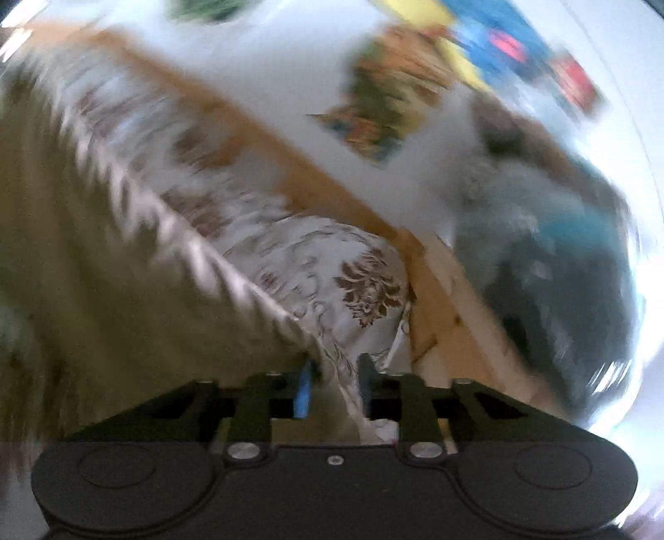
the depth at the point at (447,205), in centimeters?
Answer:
I'd estimate 84.1cm.
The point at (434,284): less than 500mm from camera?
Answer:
no
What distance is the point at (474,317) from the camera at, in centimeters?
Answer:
Around 51.9cm.
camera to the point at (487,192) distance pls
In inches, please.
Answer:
20.5in, roughly.
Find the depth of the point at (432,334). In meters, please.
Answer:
0.564m or so.
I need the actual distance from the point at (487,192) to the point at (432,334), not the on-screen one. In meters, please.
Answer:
It comes to 0.290m.
